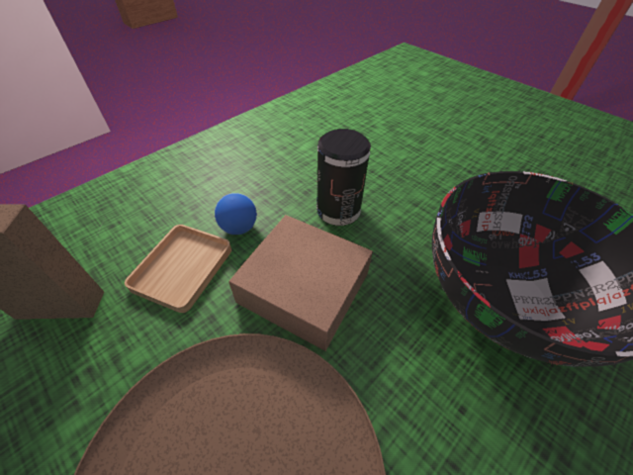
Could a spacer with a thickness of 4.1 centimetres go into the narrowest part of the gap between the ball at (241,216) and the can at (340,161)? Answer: Yes.
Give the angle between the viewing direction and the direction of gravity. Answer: Approx. 40 deg.
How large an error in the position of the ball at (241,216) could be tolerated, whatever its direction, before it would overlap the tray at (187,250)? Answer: Approx. 0.9 centimetres.
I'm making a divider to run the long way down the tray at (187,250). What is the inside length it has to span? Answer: Approx. 10.5 centimetres.
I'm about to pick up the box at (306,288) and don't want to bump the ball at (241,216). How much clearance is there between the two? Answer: Approx. 4.2 centimetres.
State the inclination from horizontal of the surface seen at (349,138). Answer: Approx. 0 deg.
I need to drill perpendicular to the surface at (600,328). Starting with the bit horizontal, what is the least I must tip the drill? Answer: Approx. 39 deg.
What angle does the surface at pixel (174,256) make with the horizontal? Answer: Approx. 0 deg.
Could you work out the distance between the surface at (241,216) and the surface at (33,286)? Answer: Approx. 22.5 centimetres.
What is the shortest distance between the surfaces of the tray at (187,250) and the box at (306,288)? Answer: Approx. 4.6 centimetres.
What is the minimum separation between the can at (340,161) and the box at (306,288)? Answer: Approx. 5.0 centimetres.
